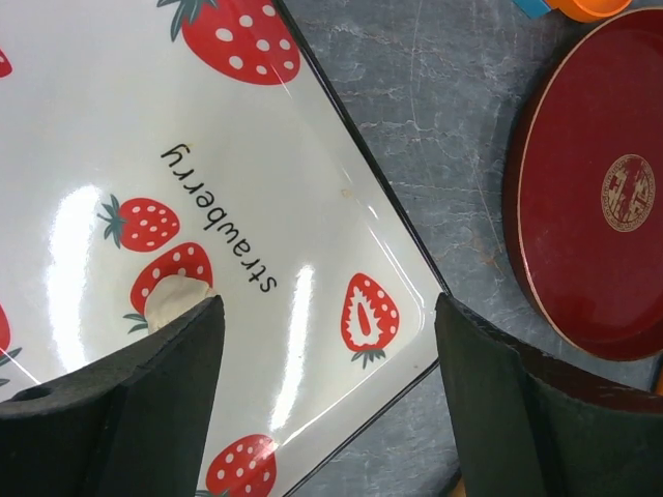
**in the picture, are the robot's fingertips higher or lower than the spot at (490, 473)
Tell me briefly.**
The robot's fingertips are higher in the picture.

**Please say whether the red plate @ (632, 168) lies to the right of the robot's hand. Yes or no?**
yes

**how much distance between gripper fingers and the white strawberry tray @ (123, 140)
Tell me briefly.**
178 millimetres from the fingertips.

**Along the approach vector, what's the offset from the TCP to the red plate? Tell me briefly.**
The red plate: 232 millimetres.

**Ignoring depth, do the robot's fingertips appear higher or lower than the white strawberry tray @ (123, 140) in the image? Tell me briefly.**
The robot's fingertips are lower in the image.

